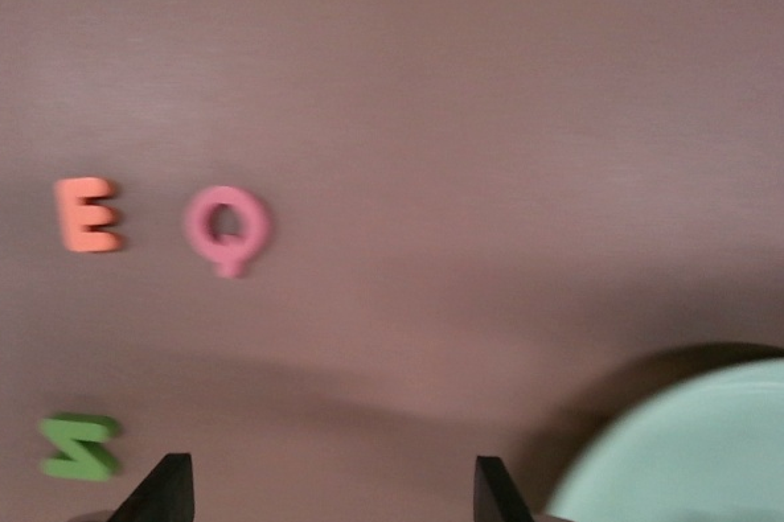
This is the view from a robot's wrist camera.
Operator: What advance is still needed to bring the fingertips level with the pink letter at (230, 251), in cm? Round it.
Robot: Looks like 6 centimetres.
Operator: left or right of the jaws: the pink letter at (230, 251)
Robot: Going by the photo, left.
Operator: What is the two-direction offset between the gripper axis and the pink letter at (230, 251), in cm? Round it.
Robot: Move the gripper 5 centimetres left and 8 centimetres up.
